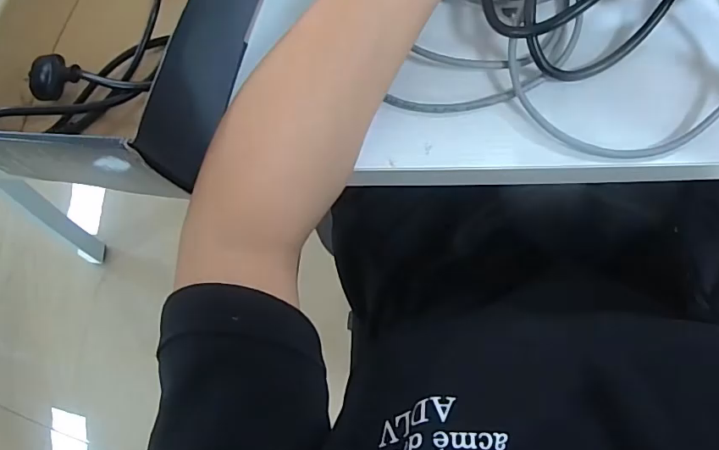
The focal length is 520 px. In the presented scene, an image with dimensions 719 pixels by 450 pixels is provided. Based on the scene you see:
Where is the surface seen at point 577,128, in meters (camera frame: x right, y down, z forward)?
(0.118, -0.053, 0.262)

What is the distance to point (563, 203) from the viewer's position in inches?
13.91

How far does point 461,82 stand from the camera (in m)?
0.289

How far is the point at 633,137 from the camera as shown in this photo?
0.836 ft

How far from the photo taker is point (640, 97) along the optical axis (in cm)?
25.9

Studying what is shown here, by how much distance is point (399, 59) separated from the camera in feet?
0.884

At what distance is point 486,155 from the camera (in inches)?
10.85

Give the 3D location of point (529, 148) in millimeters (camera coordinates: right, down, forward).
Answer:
(92, -41, 270)

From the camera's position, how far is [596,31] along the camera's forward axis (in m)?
0.274

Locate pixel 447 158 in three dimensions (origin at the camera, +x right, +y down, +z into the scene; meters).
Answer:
(0.048, -0.036, 0.281)

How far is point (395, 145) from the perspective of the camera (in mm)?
289

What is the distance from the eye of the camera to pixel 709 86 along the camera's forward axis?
25.0 cm
